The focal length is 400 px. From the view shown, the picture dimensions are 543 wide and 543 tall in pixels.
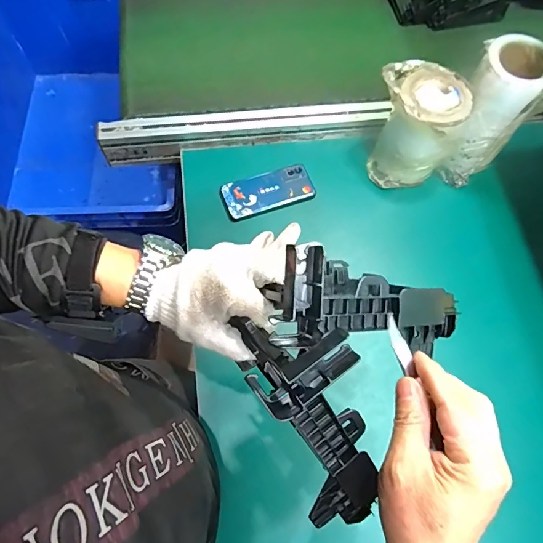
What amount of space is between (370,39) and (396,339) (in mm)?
862

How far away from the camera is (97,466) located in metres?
0.214

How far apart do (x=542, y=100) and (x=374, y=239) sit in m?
0.351

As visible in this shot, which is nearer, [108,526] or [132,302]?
[108,526]

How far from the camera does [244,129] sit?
0.766m

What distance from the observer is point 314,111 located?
2.551ft

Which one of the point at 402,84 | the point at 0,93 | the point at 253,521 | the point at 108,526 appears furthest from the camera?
the point at 0,93

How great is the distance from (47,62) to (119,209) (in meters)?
0.829

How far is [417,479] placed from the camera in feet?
0.795

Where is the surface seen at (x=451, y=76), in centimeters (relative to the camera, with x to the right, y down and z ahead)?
(29.5, -31.9, 67.3)

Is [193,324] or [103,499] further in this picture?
[193,324]

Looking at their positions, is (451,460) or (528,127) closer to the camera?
(451,460)

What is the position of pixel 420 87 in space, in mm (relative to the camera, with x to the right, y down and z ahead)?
(242, -297, 666)

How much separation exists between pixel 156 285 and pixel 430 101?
539 millimetres

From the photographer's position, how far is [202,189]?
31.87 inches

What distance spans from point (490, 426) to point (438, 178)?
0.605 metres

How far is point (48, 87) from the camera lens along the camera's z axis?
4.566ft

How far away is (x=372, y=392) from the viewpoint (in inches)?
12.72

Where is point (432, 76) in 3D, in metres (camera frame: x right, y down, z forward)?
(0.264, -0.318, 0.674)

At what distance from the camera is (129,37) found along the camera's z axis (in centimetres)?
83.0

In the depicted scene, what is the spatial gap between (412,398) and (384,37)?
903mm

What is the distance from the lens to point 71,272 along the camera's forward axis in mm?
352

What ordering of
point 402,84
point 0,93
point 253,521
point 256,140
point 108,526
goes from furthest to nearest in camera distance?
1. point 0,93
2. point 256,140
3. point 402,84
4. point 253,521
5. point 108,526
